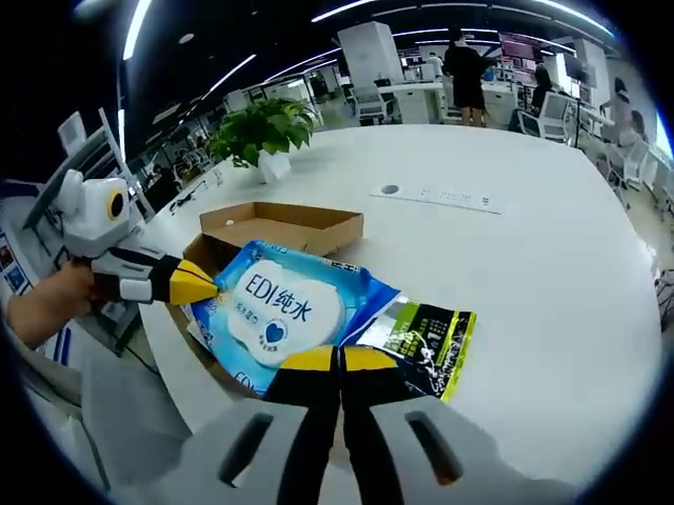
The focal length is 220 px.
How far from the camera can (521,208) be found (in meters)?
0.31

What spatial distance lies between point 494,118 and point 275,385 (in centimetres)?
304.9

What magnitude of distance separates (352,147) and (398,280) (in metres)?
0.63

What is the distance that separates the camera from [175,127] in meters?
4.42

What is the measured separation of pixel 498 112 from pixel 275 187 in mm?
2757

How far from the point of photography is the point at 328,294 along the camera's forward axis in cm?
14.5

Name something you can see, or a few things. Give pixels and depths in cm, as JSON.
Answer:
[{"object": "pack", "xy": [279, 310], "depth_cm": 14.9}, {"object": "box", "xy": [279, 223], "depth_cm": 46.1}, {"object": "socket strip", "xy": [437, 197], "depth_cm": 41.1}, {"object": "white table", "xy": [528, 274], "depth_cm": 22.8}, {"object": "potted plant", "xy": [258, 126], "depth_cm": 57.3}]

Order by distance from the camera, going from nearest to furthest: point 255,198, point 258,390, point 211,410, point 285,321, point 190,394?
point 258,390, point 285,321, point 211,410, point 190,394, point 255,198

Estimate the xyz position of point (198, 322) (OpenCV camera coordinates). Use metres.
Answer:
(-0.127, 0.067, 0.166)

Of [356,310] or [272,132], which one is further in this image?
[272,132]

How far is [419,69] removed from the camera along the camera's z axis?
3.66m

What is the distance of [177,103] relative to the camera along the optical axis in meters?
3.87

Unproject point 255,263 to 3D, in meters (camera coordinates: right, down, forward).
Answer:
(-0.076, 0.014, 0.196)

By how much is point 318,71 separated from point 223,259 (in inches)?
256.96

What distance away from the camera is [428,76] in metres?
3.58

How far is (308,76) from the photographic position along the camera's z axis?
4.84 meters

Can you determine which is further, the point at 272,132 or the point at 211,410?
the point at 272,132

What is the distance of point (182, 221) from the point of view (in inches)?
32.29
